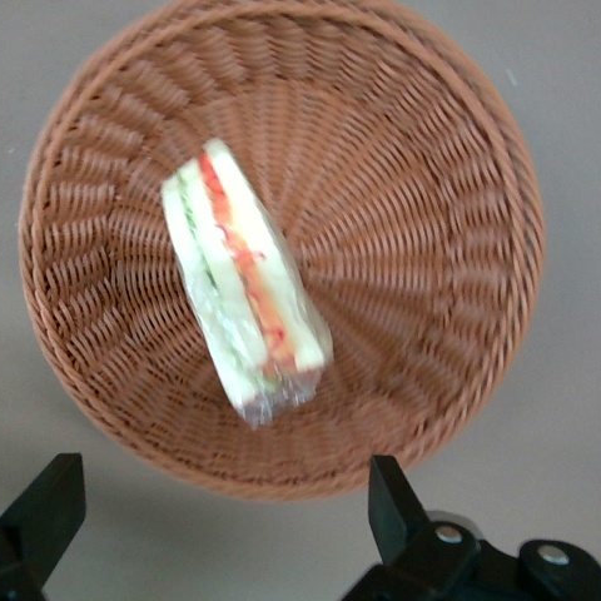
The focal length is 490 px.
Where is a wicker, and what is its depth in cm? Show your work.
Position in the image: (381, 149)
Edge pixels: (20, 249), (542, 249)
Apparent size = 542 − 20 = 522 px
Actual size ≈ 29.0 cm
Distance from the camera = focal length × actual size ÷ apparent size = 490 × 29.0 ÷ 522 = 27.2 cm
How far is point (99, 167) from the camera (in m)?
0.289
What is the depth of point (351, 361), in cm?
32.6
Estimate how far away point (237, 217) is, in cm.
25.4
